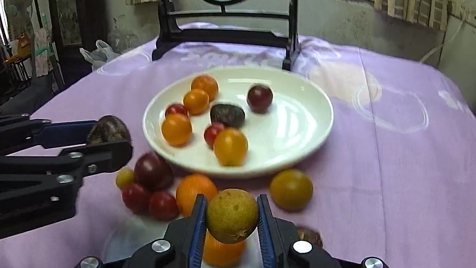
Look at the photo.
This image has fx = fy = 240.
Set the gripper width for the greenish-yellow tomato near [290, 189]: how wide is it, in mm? 40mm
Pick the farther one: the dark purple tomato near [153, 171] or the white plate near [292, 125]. the white plate
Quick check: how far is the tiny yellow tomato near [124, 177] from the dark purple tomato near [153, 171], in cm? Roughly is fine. 4cm
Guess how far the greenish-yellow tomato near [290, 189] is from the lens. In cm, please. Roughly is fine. 21cm
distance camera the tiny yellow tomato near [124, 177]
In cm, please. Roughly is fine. 24cm
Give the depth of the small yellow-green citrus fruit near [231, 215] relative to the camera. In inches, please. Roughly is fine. 4in
